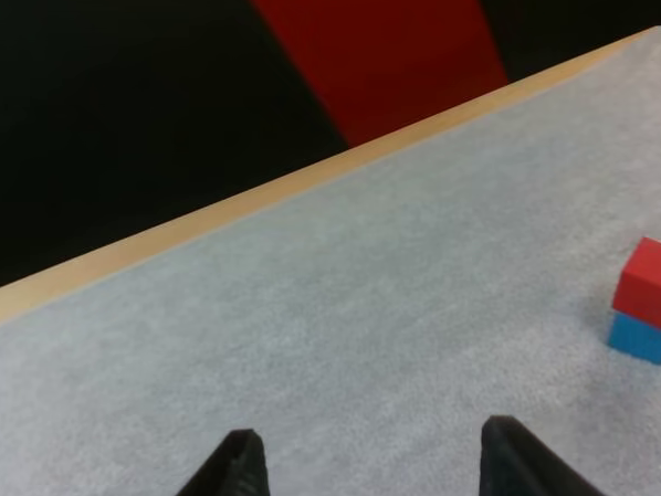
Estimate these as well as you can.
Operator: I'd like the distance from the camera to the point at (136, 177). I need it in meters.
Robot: 0.914 m or so.
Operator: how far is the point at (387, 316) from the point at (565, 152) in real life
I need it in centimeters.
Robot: I'd say 25.9 cm.
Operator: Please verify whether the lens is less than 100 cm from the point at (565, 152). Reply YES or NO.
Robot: YES
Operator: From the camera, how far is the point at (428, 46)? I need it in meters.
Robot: About 1.058 m from the camera.
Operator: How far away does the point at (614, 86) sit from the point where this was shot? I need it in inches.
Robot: That's 28.0 in.
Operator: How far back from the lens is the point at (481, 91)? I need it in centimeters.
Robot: Estimated at 115.5 cm.
